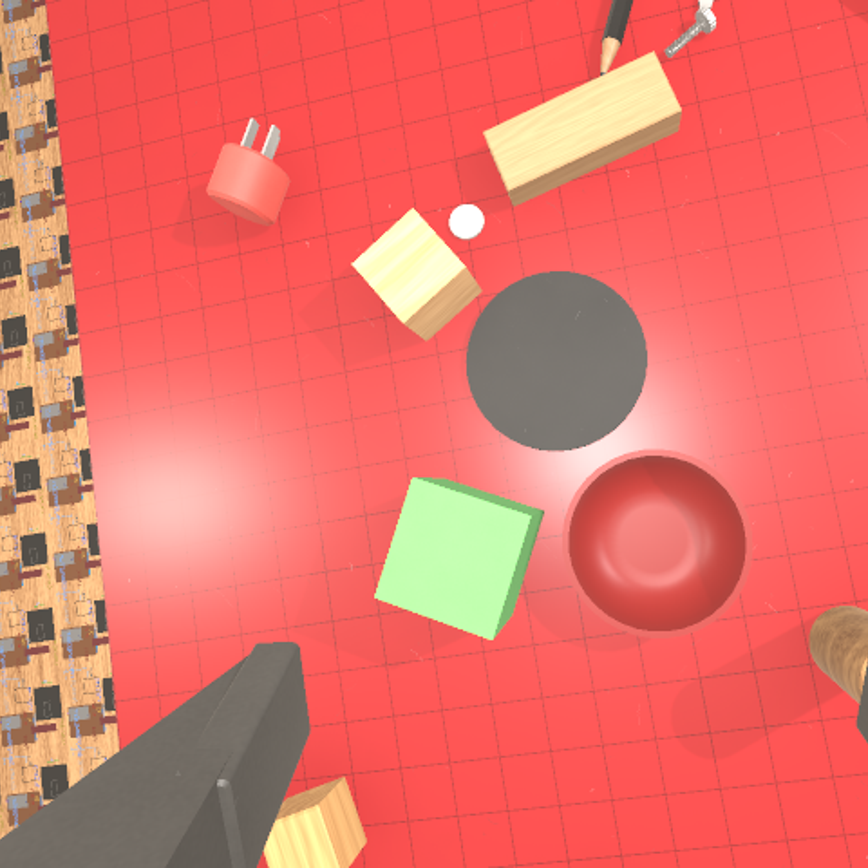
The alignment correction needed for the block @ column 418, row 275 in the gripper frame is 56 millimetres left and 42 millimetres up.
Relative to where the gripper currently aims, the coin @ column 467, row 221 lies 36 millimetres left and 66 millimetres up.
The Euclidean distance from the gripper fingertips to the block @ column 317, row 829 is 271 millimetres.
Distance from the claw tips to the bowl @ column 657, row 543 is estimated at 229 millimetres.
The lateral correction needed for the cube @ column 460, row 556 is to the left.
